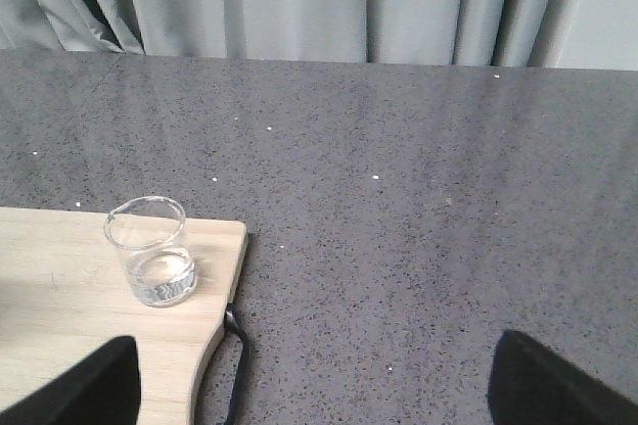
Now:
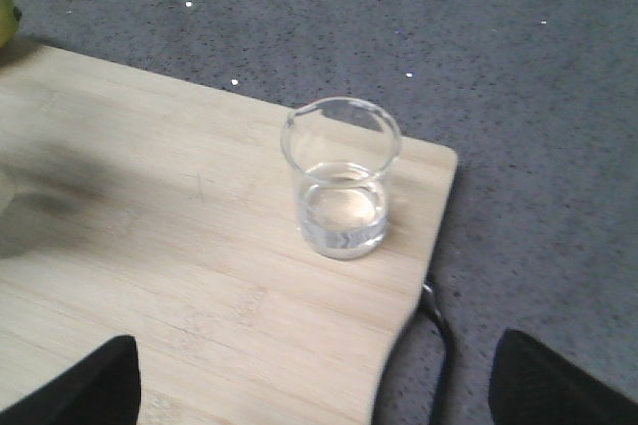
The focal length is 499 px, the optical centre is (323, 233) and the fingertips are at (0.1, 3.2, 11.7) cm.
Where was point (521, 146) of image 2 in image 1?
[294, 214]
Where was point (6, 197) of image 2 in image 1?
out of view
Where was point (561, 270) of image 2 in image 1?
[321, 285]
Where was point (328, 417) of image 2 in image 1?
[160, 405]
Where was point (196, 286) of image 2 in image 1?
[56, 348]
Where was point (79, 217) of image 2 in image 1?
out of view
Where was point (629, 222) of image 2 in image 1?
[362, 248]
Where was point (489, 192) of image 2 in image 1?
[273, 246]
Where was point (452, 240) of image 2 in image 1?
[249, 281]
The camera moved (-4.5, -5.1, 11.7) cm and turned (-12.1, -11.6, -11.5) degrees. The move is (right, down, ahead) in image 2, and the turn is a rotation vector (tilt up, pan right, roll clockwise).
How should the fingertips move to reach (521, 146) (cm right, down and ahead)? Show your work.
Same point in image 1: (294, 214)
Lens distortion: small
Corrected for the turn = (294, 214) rotated by (12.1, 11.6, 11.5) degrees = (411, 110)
Shift in x = 411 - 521 = -110 px
Pixels from centre = 411 - 323 = 88 px
Depth = (focal length * move right - pixels from centre * move ahead) / shift = (499 * (-4.5) - 88 * 11.7) / (-110) = (-2245.5 - 1029.6) / (-110) = -3275.1 / (-110) = 29.8 cm
Right of the camera = (x - centre x) * depth / focal length = (521 - 323) * 29.8 / 499 = 11.8 cm
Down from the camera = (y - centre y) * depth / focal length = (146 - 233) * 29.8 / 499 = -5.2 cm
From the fingertips = (right, down, depth) - fingertips = (11.8, -5.2, 29.8) - (0.1, 3.2, 11.7) = (11.7, -8.4, 18.1) cm
Is that point where the fingertips would close? no
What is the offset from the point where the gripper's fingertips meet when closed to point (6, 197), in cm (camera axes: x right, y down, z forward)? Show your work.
Same point in image 1: out of view, so can't triangulate
Estimated depth ~ 26.1 cm
Right of the camera ~ -16.3 cm
Down from the camera ~ -1.8 cm
From the fingertips = (right, down, depth) - fingertips = (-16.3, -1.8, 26.1) - (0.1, 3.2, 11.7) = (-16.4, -5.0, 14.4) cm
Is that point where the fingertips would close? no
